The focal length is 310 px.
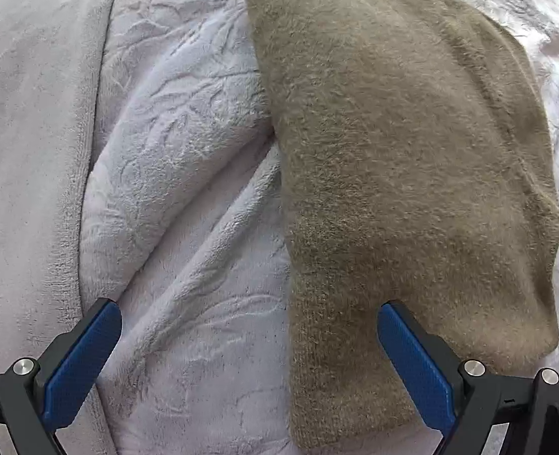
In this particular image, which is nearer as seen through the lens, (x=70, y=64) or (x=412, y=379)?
(x=412, y=379)

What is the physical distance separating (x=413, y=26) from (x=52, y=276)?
13.50 inches

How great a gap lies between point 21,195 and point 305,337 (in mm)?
234

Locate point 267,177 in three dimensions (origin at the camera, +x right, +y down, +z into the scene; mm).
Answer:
(-9, -36, 223)

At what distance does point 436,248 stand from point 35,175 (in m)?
0.293

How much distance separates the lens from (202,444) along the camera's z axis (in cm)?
18.4

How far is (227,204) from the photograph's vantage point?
22.3cm

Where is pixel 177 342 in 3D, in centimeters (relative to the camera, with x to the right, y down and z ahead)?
(-6.9, 8.0, 19.7)

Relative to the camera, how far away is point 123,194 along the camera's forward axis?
0.193m

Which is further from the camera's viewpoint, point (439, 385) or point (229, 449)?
point (229, 449)

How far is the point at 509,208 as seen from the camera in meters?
0.201

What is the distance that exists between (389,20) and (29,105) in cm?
31.4

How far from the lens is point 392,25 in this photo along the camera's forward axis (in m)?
0.191

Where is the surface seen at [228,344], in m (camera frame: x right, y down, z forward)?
(-0.034, 0.081, 0.203)

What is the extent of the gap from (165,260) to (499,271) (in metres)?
0.252

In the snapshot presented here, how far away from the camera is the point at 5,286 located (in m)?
0.165

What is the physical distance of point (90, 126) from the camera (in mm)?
202

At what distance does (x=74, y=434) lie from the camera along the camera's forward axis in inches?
6.19

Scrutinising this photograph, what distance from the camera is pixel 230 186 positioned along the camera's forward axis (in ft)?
0.738

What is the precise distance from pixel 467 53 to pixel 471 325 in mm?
224

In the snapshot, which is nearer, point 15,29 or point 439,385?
point 439,385
